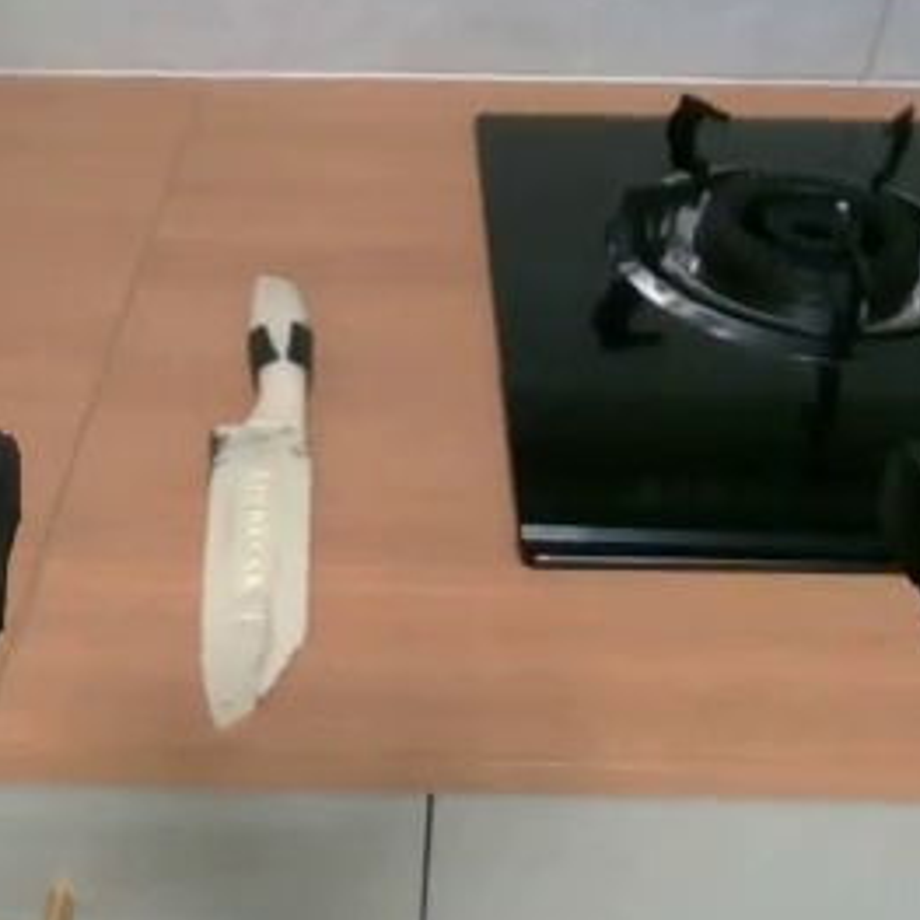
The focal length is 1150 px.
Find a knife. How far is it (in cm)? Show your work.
Pixel: (260, 449)
Edge pixels: (212, 500), (310, 504)
Span in the image = √((310 − 212)² + (504 − 500)²) = 98 px
Physical span ≈ 4.1 cm
Depth = focal length × physical span ÷ span in the image = 1150 × 4.1 ÷ 98 = 48.1 cm
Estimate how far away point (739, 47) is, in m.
0.848
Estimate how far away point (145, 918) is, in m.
0.548
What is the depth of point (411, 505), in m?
0.501
